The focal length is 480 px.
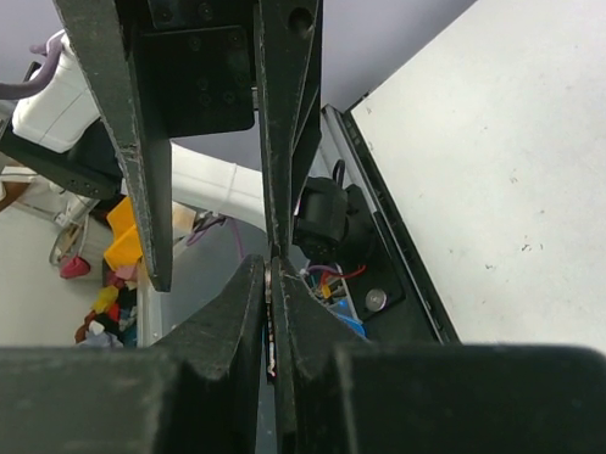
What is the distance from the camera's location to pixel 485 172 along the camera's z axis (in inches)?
22.71

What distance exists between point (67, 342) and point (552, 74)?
236.2cm

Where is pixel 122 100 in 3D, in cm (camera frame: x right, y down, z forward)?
(-5.7, -4.0, 14.7)

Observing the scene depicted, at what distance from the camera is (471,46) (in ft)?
2.17

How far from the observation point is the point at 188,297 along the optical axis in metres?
0.90

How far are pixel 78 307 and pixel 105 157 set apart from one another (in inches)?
87.58

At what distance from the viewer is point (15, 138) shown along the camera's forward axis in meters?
0.42

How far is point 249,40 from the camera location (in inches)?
6.92

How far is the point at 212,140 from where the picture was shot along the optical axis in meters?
0.84

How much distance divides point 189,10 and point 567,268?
17.63 inches

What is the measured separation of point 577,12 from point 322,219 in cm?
39.1

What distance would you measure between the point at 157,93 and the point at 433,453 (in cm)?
18.1

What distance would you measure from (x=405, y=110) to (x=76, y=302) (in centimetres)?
224.5

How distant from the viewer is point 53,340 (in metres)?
2.24

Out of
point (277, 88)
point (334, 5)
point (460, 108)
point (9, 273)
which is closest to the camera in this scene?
point (277, 88)

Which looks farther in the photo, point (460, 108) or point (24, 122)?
point (460, 108)

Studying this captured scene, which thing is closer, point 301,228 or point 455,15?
point 301,228

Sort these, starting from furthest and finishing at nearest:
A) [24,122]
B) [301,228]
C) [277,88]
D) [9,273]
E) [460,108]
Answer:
[9,273], [460,108], [301,228], [24,122], [277,88]

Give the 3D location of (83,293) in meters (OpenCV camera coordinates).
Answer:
(-1.160, 0.355, 2.487)

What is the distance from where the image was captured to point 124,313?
2266 millimetres

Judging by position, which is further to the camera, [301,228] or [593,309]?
[301,228]

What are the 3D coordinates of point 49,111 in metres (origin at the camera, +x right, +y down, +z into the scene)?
(-0.214, -0.098, 0.388)

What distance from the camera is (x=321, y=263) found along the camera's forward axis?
0.68 m
